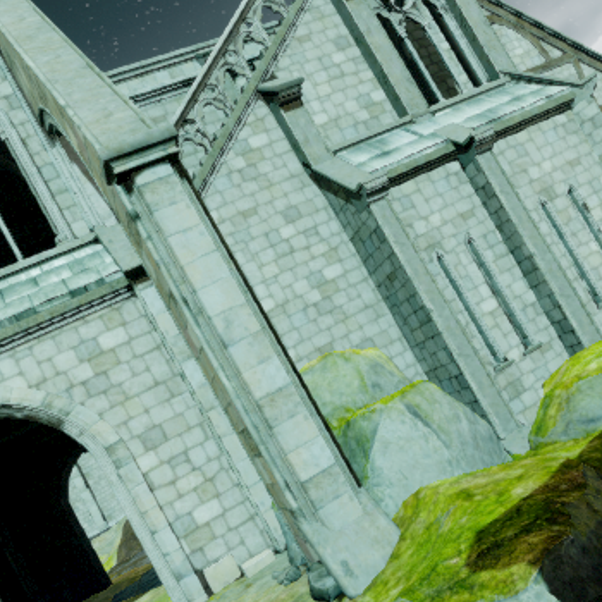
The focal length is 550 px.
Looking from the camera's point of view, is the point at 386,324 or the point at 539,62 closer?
the point at 386,324

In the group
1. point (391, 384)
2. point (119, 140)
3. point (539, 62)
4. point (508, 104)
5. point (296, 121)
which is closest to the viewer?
point (119, 140)

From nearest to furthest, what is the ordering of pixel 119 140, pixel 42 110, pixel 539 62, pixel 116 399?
pixel 119 140 → pixel 116 399 → pixel 42 110 → pixel 539 62

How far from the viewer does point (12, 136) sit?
463 inches

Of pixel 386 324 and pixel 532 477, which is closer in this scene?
pixel 532 477

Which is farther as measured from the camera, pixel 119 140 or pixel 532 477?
pixel 119 140

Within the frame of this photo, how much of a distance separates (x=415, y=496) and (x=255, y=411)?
2.13 metres

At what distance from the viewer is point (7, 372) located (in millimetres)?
9657

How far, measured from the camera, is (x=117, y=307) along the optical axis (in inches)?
413

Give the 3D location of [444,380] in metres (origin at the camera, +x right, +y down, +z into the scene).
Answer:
(3.25, 1.87, 12.29)

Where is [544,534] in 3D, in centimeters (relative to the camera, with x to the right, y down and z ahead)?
(174, 168, 372)

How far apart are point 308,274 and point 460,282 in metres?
3.51

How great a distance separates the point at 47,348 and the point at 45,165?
407 cm

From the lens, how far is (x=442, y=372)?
40.1 ft

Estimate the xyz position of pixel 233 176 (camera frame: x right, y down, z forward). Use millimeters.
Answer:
(-1592, -2810, 13505)

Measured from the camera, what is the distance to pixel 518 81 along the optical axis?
1587cm

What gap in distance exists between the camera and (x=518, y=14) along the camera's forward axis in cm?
2184

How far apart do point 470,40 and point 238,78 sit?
262 inches

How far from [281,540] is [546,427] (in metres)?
5.02

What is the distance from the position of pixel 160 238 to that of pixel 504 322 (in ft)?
29.3

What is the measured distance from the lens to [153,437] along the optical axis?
985cm

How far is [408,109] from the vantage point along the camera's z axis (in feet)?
48.5

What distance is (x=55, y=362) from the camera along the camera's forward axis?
32.5 ft
